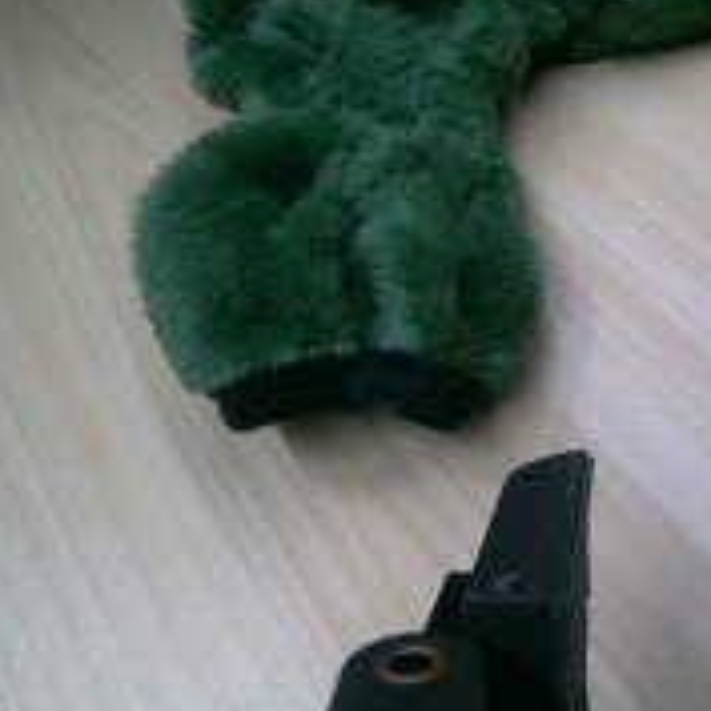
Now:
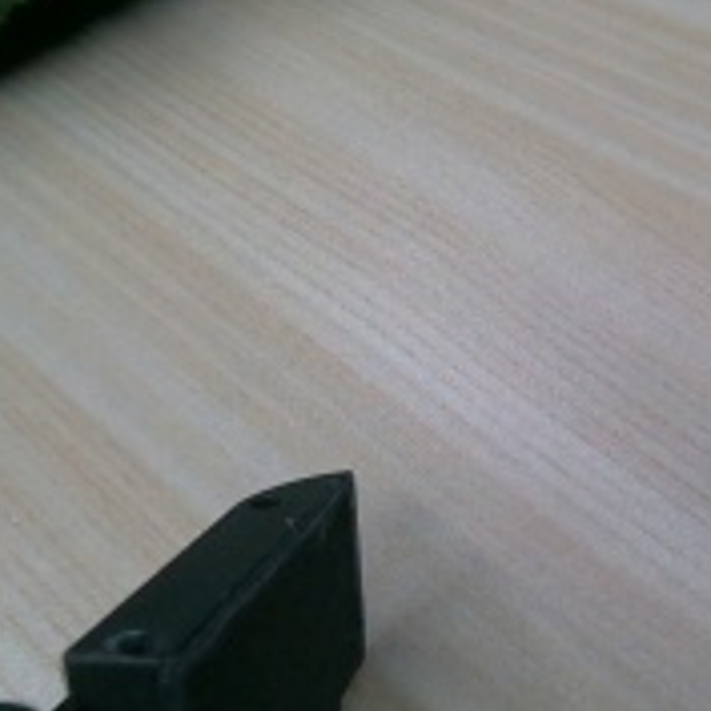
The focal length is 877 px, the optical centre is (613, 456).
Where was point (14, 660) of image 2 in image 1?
hidden
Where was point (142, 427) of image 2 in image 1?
[630, 453]
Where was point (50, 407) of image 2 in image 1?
[560, 428]
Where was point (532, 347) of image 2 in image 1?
out of view
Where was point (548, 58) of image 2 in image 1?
out of view
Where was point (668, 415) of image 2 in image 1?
out of view
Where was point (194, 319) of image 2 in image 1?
[665, 371]
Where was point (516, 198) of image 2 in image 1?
out of view
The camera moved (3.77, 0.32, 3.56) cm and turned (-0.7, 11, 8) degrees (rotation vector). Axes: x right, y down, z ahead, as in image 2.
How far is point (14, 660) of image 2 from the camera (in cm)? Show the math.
Match in image 1: hidden, so can't triangulate
Depth by eye ~ 10.4 cm
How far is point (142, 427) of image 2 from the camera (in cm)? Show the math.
Match in image 1: (630, 453)
Lens distortion: small
Without the rotation = (630, 453) rotated by (0.7, -11, -8) degrees = (459, 452)
Shift in x = 459 - 142 = 317 px
Pixels from centre = 459 - 613 = -154 px
Depth = (focal length * move right - pixels from centre * move ahead) / shift = (877 * 3.77 - (-154) * 3.56) / 317 = (3306.29 - (-548.24)) / 317 = 3854.53 / 317 = 12.2 cm
